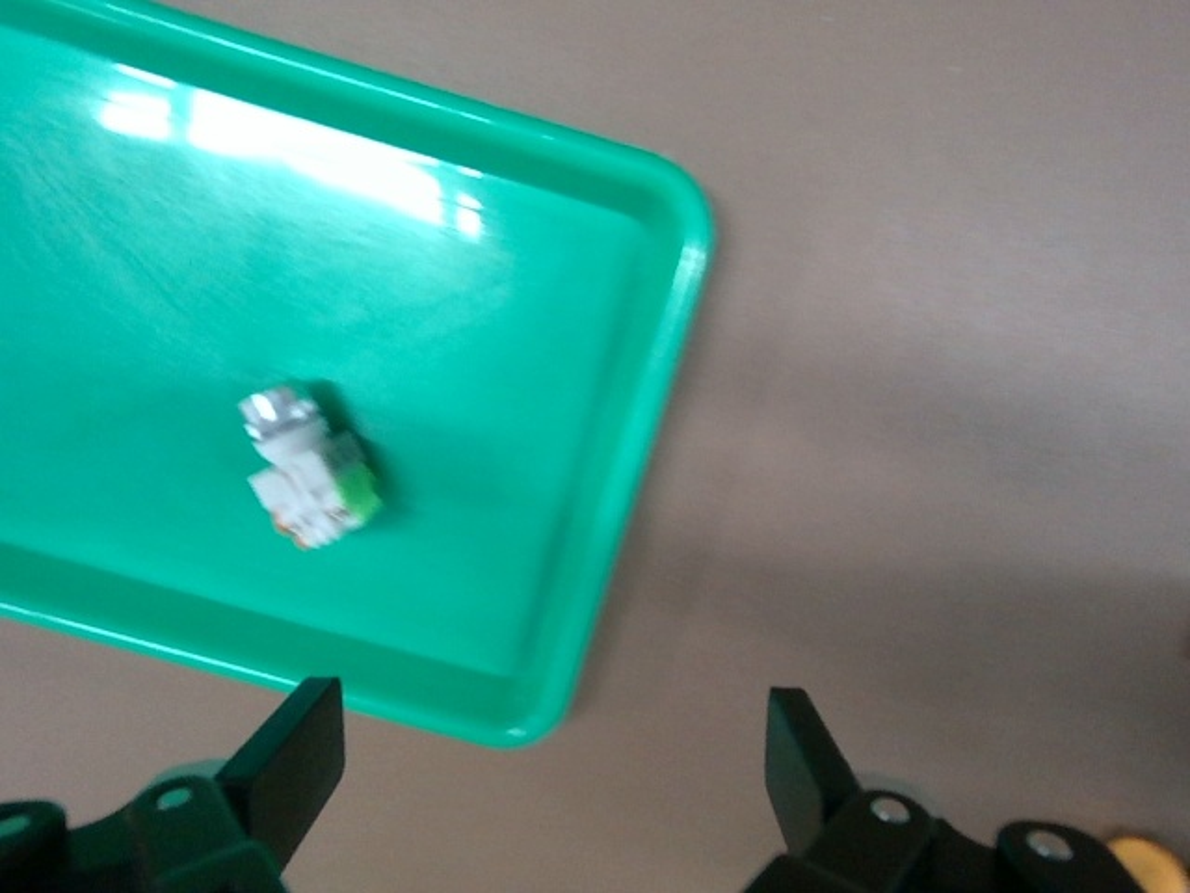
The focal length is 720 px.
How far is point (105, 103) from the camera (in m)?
0.274
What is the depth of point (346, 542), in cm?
31.9
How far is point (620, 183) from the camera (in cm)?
26.0
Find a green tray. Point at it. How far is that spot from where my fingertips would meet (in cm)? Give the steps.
Where the fingertips would meet: pixel (555, 727), depth ≈ 16.4 cm
Green tray: pixel (242, 213), depth ≈ 28.3 cm
Forward = object depth - fingertip depth = 28.3 - 16.4 = 11.9 cm
Right of the fingertips ≈ -13.2 cm
Down from the fingertips ≈ -15.8 cm
Distance = √(forward² + right² + down²) = √(11.9² + (-13.2)² + (-15.8)²) = 23.8 cm
